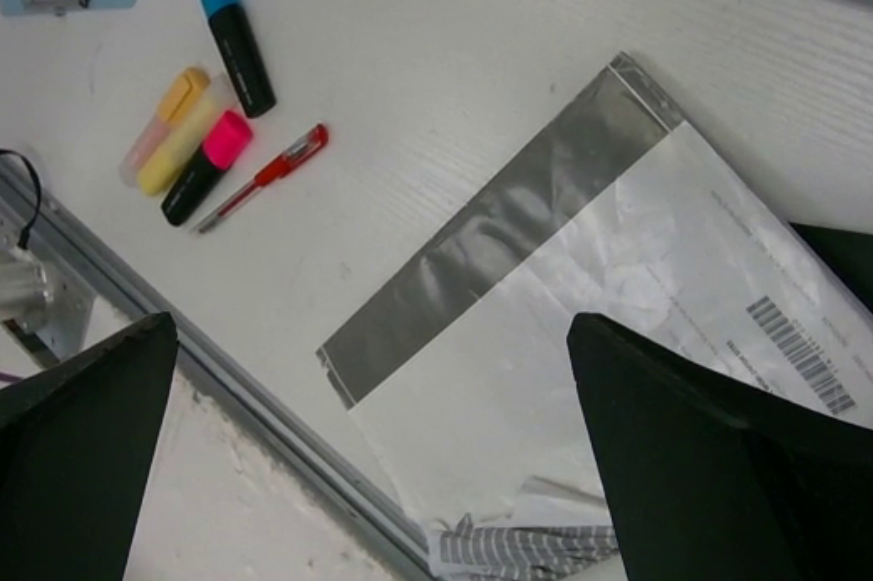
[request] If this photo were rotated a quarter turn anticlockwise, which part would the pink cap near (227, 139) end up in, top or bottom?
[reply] Bottom
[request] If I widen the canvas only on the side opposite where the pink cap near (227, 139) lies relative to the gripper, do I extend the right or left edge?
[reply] Right
